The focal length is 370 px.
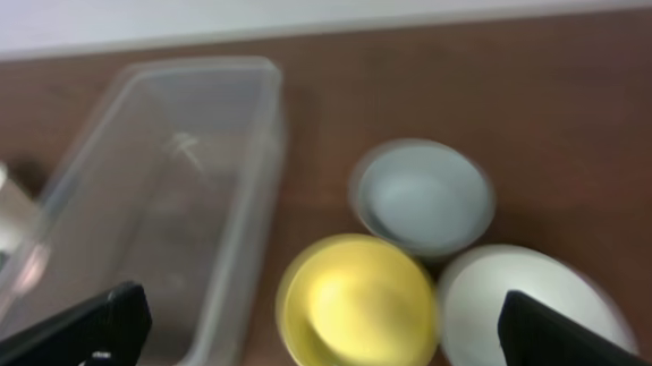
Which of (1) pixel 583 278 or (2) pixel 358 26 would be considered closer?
(1) pixel 583 278

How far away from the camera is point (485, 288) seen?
0.317 m

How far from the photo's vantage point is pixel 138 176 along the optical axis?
422mm

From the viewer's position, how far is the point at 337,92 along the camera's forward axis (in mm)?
493

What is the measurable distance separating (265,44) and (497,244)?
1.452ft

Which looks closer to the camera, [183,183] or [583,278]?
[583,278]

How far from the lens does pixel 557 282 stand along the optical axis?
0.945 ft

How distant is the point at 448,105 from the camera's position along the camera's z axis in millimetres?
451

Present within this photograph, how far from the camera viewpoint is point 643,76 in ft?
1.429

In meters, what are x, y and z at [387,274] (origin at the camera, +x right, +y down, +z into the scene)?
(0.053, 0.080, 0.323)

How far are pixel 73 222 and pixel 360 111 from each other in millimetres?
335

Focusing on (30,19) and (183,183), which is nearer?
(183,183)

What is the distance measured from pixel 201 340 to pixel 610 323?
282 mm

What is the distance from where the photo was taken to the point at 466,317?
31.1cm

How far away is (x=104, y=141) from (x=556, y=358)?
41.5 centimetres

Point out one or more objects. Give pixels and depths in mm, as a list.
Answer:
- yellow bowl (355, 308): 325 mm

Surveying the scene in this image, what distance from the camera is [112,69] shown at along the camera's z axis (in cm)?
60.5

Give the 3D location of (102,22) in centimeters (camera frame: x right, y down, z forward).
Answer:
(-36.9, -26.6, 59.4)
